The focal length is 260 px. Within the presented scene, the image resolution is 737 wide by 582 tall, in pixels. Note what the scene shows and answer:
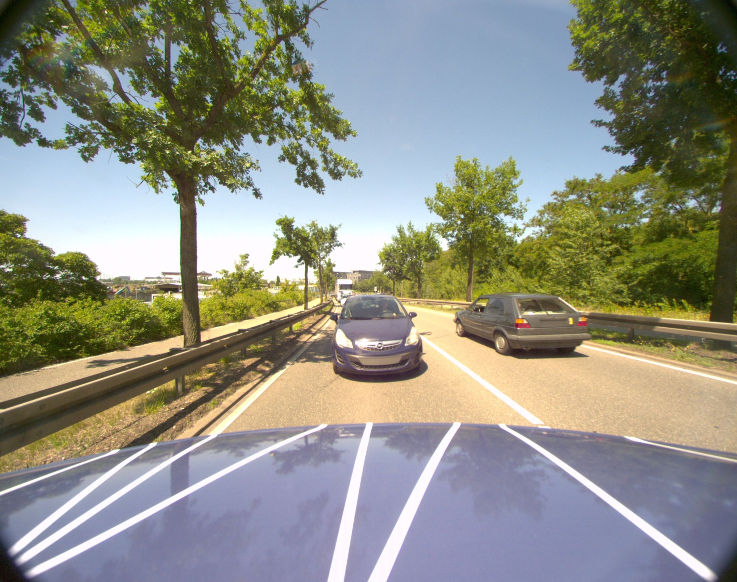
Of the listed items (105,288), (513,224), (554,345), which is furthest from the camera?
(513,224)

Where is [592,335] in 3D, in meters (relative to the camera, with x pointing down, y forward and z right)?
(0.68, 4.17, 3.60)

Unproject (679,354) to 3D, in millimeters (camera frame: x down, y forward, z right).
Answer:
(1299, 5531, 6611)

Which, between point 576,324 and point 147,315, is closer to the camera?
point 576,324

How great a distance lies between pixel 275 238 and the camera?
15.9 m

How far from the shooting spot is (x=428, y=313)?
18955 mm

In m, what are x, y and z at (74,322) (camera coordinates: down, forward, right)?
(0.70, 6.27, -7.15)

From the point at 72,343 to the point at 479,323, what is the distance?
9498 millimetres

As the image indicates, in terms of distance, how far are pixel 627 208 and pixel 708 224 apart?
10.1 m

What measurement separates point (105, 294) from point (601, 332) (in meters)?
18.2

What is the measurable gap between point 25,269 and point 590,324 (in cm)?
1650

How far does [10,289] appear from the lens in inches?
353

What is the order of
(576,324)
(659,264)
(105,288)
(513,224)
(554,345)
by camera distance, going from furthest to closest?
(659,264) > (513,224) > (105,288) > (576,324) > (554,345)

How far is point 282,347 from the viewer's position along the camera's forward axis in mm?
7415

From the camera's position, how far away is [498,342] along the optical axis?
229 inches

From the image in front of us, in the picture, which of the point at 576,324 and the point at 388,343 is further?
the point at 576,324

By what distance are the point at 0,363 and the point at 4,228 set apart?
892 cm

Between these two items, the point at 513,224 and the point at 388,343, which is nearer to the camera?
the point at 388,343

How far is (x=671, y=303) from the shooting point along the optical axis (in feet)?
53.1

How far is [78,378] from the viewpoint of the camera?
4.84 metres

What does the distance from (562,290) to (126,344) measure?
22.5 meters

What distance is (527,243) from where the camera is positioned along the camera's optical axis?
97.1ft

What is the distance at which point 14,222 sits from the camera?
9.45 meters
